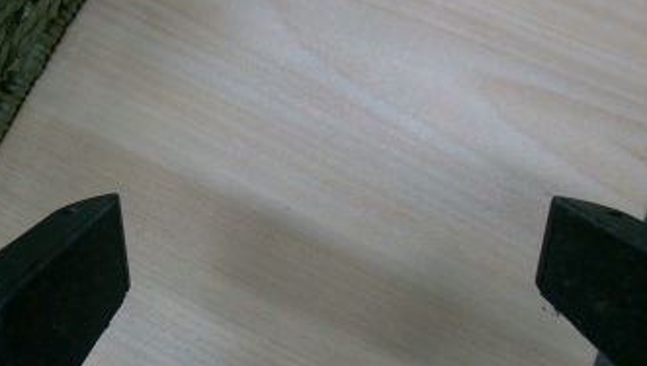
1. If you stretched a string from the point at 556,318 straight to the point at 153,192, how long would it be?
12.2 cm.
2. What's the camera's distance to the point at 174,0?
13.7 cm.
3. How far back from the lens is the point at 188,128?
13.0 cm.
4. Let me know whether the point at 556,318 is farther from the camera than 20 cm. (Y/N)
N.
